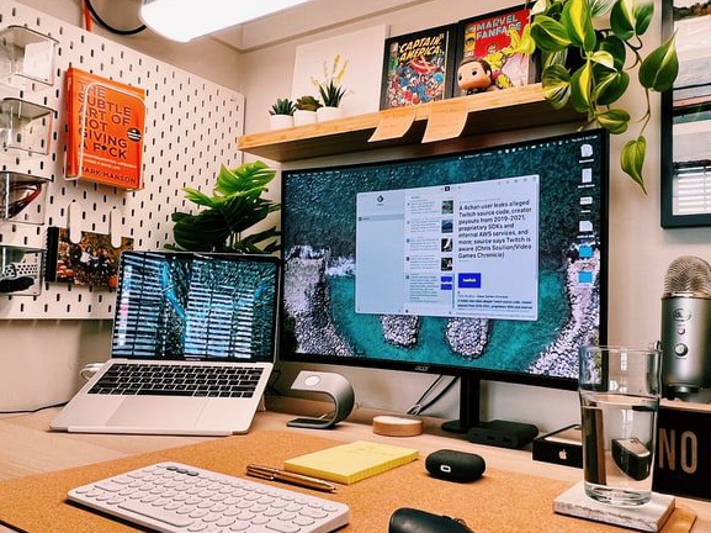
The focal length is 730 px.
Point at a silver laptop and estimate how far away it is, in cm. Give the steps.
Position in the image: (184, 346)
Edge pixels: (56, 428), (275, 257)
Apparent span = √((275 − 56)² + (428 − 257)²) = 278 px
Real span ≈ 45.6 cm
Depth = focal length × real span / apparent span = 730 × 45.6 / 278 = 119.7 cm
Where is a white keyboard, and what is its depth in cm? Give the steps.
Position in the image: (213, 510)
Edge pixels: (70, 490), (343, 524)
Apparent span = √((343 − 70)² + (524 − 490)²) = 275 px
Real span ≈ 25.7 cm
Depth = focal length × real span / apparent span = 730 × 25.7 / 275 = 68.2 cm
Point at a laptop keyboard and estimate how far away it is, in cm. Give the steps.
Position in the image: (179, 380)
Edge pixels: (91, 386), (261, 380)
Apparent span = √((261 − 91)² + (386 − 380)²) = 170 px
Real span ≈ 26.6 cm
Depth = focal length × real span / apparent span = 730 × 26.6 / 170 = 114.2 cm
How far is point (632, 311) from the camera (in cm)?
106.8
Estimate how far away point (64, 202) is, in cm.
123.7
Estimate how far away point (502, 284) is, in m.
1.04
